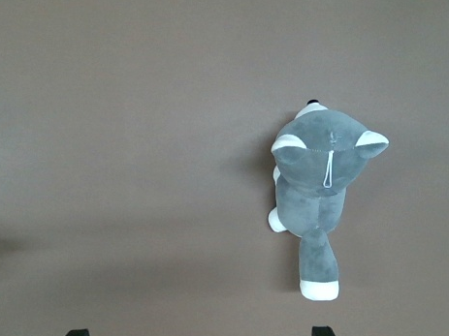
to reach the toy at column 322, row 151 the gripper should move how much each direction in its frame
Reply in plain English. -> The gripper-frame move from the fingertips to the toy at column 322, row 151 is 12.8 cm right, 8.1 cm up and 29.2 cm forward.
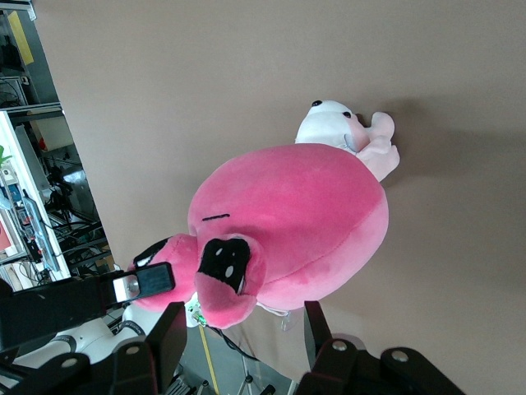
to reach the pink toy at column 288, row 220 the gripper should move how much each direction in its frame
Reply in plain English. -> The gripper-frame move from the fingertips to the pink toy at column 288, row 220 is 2.7 cm right, 3.8 cm up and 6.2 cm forward.
